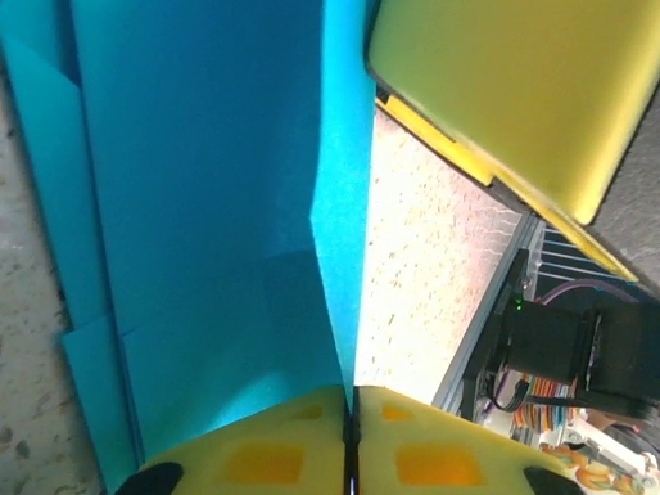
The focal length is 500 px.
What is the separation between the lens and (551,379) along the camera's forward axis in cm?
40.7

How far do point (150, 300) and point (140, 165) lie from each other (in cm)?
2.2

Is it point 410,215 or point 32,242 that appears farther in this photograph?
point 410,215

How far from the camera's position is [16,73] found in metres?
0.056

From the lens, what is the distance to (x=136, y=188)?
7.3 cm

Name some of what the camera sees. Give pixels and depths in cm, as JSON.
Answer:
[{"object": "paper", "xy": [204, 178], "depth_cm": 8.2}]

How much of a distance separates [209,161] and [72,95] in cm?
2.3

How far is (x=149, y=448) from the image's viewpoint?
8.6 centimetres

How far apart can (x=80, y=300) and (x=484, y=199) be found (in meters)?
0.272

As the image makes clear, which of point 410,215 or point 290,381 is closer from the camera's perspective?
point 290,381

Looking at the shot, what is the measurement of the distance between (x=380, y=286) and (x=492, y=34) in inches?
4.71

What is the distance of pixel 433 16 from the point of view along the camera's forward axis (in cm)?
6.7

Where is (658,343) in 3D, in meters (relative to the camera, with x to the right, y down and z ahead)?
(0.240, 0.070, 0.358)

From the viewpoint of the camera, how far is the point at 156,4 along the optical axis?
67 millimetres

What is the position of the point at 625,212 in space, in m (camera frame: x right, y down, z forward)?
(0.040, -0.005, 0.066)

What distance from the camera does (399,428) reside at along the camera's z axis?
73mm

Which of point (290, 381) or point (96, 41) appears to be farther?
point (290, 381)

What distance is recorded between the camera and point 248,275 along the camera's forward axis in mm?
94
